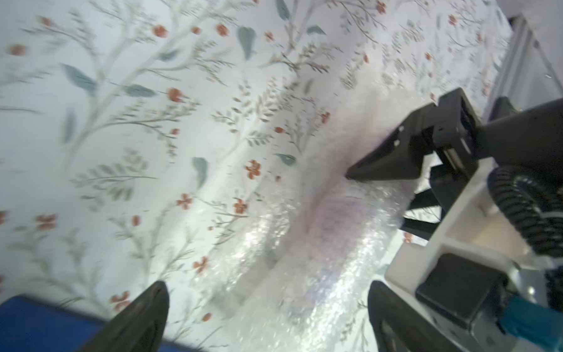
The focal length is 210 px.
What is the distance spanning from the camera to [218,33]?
191mm

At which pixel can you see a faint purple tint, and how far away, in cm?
(334,214), 22.6 cm

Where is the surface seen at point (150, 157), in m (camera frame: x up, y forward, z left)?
(0.014, 0.167, 0.107)

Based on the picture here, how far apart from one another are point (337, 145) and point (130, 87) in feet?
0.66

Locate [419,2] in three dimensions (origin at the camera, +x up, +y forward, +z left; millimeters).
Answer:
(232, 306, -195)

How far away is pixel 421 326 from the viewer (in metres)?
0.07

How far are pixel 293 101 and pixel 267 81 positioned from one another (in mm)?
33

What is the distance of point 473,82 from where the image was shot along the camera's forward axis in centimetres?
35.1

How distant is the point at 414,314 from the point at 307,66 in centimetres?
21.8

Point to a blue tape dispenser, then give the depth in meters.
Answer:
(34, 327), 0.133 meters

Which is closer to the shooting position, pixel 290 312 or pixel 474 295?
pixel 474 295

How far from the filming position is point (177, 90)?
0.18 meters

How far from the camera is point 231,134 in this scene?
0.19 meters

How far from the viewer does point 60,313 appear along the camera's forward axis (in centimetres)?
14.1

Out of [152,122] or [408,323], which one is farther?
[152,122]

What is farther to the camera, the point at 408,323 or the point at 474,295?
the point at 474,295

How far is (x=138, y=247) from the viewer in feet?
0.53

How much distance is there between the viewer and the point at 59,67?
0.482 ft

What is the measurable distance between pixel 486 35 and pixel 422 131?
353 mm
